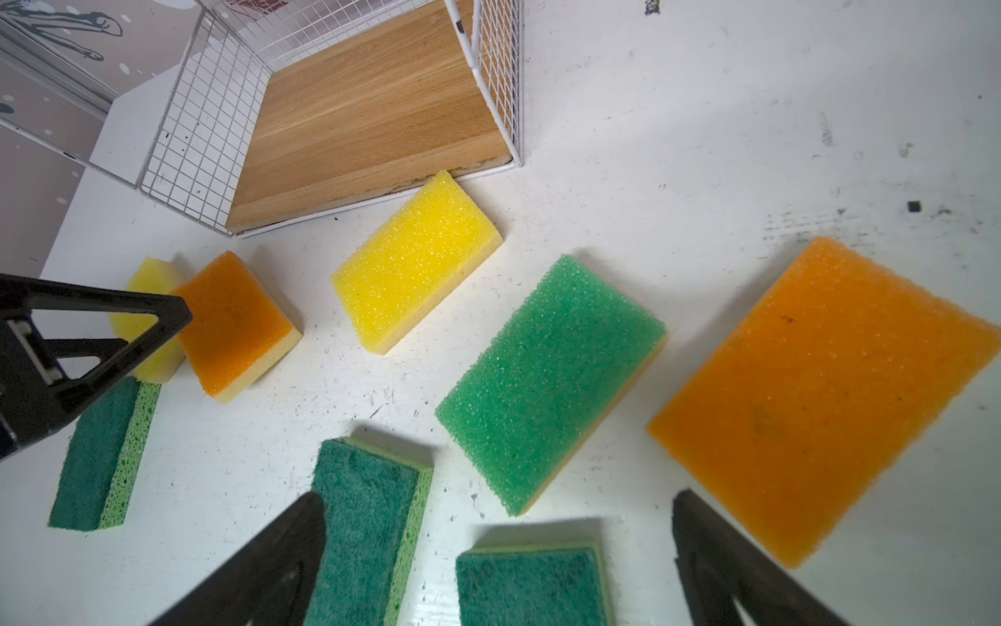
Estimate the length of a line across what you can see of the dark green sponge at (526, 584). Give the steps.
Actual size ≈ 7.0 cm
Opposite edges: (458, 584), (605, 584)
Size in pixels = 605 - 458 = 147 px
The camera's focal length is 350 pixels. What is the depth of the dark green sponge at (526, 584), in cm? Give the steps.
Depth = focal length * actual size / size in pixels = 350 * 7.0 / 147 = 16.7 cm
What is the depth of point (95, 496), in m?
0.29
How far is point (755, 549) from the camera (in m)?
0.07
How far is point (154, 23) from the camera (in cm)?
52.9
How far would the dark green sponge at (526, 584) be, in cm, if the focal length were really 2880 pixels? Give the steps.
Depth = focal length * actual size / size in pixels = 2880 * 7.0 / 147 = 137.1 cm
